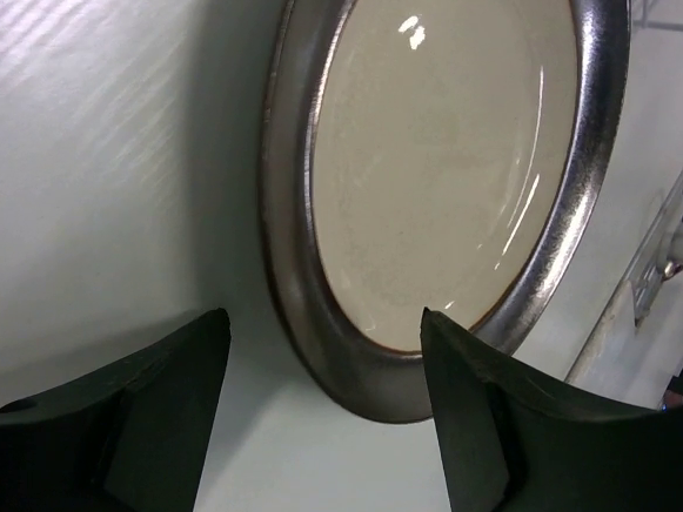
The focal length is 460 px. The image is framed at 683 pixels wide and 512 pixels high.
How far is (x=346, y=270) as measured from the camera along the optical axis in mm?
170

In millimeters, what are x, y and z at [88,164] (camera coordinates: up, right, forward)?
(22, -61, 110)

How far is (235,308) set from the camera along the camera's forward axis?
15.0 cm

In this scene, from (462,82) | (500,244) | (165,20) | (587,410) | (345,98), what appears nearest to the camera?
(587,410)

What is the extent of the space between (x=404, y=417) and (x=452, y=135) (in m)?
0.12

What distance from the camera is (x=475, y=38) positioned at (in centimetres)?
18.2

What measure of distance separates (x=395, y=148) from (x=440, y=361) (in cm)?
8.3

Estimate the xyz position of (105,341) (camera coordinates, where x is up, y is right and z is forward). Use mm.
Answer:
(-23, -64, 124)

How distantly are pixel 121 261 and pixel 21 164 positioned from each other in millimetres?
32

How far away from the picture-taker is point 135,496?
84mm

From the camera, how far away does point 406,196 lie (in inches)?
7.13

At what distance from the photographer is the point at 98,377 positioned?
9.0cm

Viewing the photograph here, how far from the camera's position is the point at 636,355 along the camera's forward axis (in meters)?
0.57

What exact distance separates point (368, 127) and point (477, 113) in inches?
2.54

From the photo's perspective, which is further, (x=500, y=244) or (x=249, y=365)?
(x=500, y=244)

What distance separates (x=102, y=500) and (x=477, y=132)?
186 mm

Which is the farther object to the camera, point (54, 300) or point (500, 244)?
point (500, 244)

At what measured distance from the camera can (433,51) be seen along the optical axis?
0.17 meters

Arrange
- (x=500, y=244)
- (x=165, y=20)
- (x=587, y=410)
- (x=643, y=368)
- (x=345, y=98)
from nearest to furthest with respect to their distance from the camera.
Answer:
(x=587, y=410)
(x=165, y=20)
(x=345, y=98)
(x=500, y=244)
(x=643, y=368)

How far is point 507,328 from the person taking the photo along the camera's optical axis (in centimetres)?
24.1

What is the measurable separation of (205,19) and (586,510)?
5.12 inches

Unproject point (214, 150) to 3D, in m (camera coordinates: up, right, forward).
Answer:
(0.030, -0.036, 0.130)

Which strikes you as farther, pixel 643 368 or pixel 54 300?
pixel 643 368
